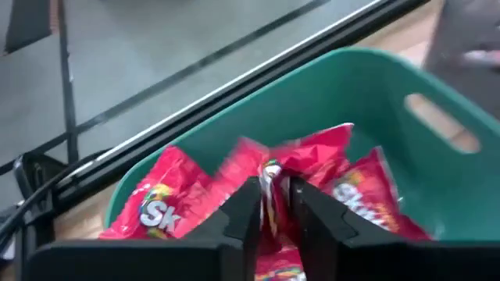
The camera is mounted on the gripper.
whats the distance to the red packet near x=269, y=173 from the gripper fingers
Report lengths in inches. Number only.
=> 0.5
